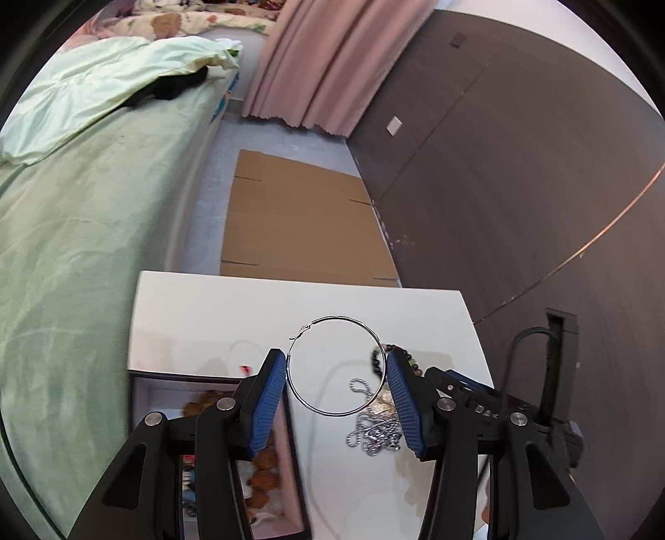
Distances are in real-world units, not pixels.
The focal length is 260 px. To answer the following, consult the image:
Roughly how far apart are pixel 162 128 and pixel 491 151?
916mm

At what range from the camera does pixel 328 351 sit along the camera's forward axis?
0.814 ft

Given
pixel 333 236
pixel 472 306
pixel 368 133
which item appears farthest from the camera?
pixel 368 133

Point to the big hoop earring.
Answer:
[336, 366]

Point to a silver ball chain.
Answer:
[369, 432]

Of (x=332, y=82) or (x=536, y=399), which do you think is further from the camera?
(x=332, y=82)

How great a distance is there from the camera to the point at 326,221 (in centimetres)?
104.5

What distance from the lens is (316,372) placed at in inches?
9.10

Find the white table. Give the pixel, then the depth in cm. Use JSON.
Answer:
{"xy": [249, 316], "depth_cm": 23.0}

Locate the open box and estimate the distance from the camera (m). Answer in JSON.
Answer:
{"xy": [282, 453], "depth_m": 0.152}

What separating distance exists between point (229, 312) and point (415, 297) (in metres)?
0.242

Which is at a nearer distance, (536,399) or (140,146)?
(140,146)

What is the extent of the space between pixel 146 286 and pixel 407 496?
0.332 meters

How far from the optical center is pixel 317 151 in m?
1.341

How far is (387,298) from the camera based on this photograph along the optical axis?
1.049 feet

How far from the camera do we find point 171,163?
297mm

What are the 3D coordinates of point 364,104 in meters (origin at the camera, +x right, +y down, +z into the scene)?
(0.184, -1.122, 1.253)

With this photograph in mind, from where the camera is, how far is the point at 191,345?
0.190 metres

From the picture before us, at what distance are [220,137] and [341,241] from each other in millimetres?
859

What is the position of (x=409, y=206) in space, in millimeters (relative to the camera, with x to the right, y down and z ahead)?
(318, -354, 1020)

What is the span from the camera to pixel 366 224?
1.148 m
